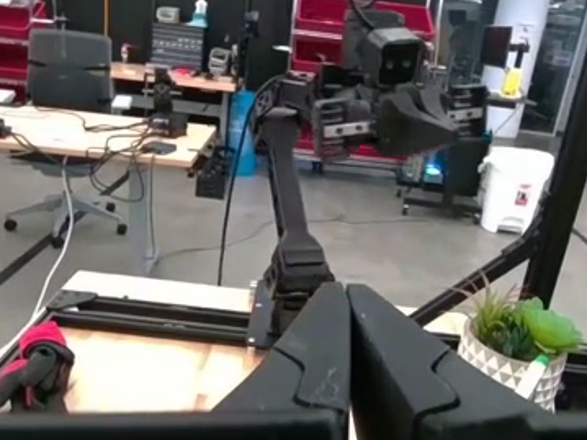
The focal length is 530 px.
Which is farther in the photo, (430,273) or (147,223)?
(430,273)

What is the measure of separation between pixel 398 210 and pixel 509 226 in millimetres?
845

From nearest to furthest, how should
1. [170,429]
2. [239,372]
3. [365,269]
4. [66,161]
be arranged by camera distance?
[170,429]
[239,372]
[66,161]
[365,269]

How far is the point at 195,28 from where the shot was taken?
470.4 cm

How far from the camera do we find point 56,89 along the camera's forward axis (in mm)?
3142

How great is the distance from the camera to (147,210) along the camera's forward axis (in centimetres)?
244.2

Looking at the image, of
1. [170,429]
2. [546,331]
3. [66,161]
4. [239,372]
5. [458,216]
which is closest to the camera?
[170,429]

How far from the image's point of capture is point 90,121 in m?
2.483

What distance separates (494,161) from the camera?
3877 millimetres

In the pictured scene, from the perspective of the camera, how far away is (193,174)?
2.136m

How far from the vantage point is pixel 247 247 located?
10.758ft

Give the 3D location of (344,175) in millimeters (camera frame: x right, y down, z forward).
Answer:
(475, -414, 4960)

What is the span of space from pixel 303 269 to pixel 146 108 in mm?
2449

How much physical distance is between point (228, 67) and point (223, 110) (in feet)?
1.287

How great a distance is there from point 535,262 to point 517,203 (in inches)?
135.09

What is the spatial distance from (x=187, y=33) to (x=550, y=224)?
4.514m

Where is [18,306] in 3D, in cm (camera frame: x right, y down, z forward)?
(-125.3, 39.5, 241.5)

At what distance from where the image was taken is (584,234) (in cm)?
411.2

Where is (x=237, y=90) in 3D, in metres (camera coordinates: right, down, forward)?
(-0.482, -1.124, 4.610)

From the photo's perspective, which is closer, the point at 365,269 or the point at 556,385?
the point at 556,385

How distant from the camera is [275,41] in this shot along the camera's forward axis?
4774 mm

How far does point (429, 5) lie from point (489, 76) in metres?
0.997

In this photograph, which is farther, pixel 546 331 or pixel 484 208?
pixel 484 208
